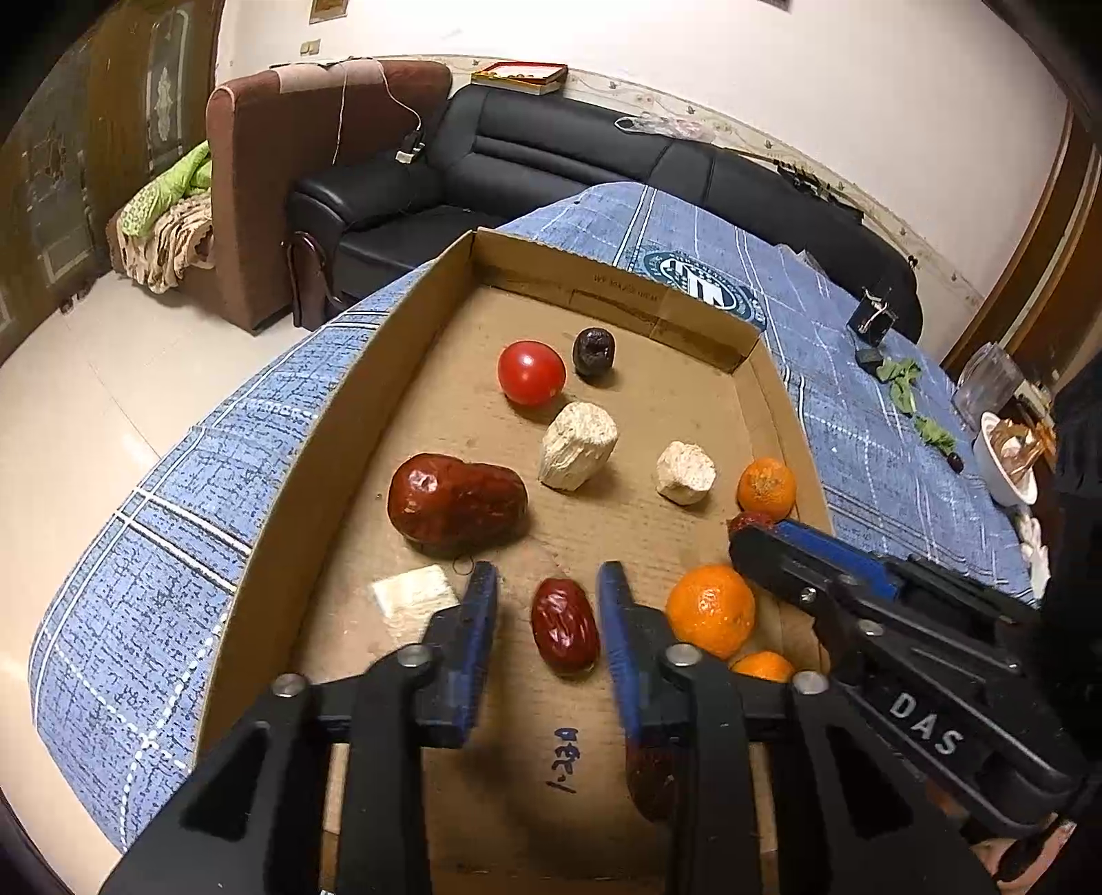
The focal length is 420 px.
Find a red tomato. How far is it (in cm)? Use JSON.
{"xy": [531, 372], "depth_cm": 18.1}
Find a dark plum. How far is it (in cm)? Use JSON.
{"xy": [594, 352], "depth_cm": 21.3}
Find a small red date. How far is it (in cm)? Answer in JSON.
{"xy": [565, 624], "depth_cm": 12.1}
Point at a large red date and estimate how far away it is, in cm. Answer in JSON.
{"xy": [456, 503], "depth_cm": 13.3}
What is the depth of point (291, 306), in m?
1.31
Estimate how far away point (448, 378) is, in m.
0.20
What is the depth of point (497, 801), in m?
0.10
